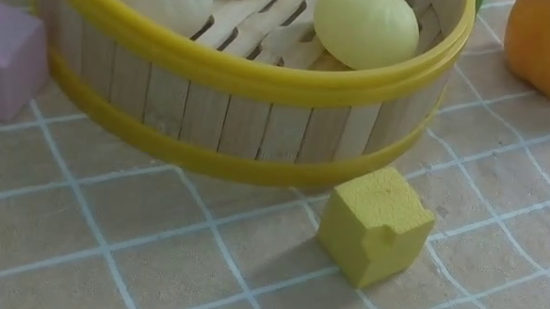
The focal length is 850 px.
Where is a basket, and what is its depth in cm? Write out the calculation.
Position in the image: (234, 102)
Edges: (50, 45), (463, 45)
Apparent size = 463 - 50 = 413 px
Physical size: about 19.3 cm
Depth = focal length * physical size / apparent size = 850 * 19.3 / 413 = 39.7 cm
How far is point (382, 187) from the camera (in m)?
0.372
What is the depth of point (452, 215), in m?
0.422
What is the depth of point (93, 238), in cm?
35.3
